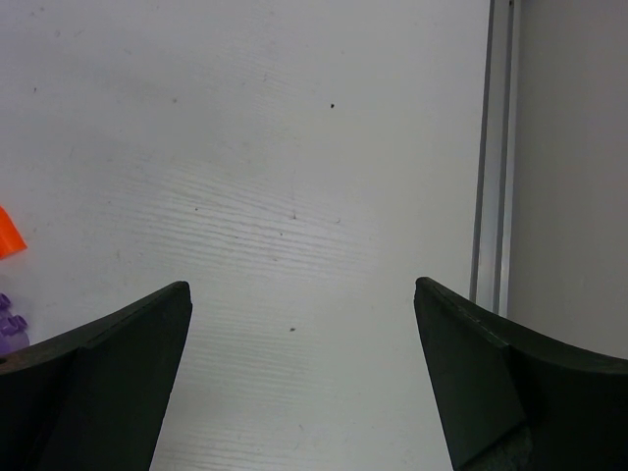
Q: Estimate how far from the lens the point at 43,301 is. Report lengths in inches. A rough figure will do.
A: 9 inches
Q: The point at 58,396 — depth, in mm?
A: 73 millimetres
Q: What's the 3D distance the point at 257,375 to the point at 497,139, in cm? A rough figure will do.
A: 34 centimetres
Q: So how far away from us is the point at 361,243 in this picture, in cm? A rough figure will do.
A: 32 centimetres
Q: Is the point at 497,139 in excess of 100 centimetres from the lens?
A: No
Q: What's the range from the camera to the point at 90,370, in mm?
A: 83 millimetres
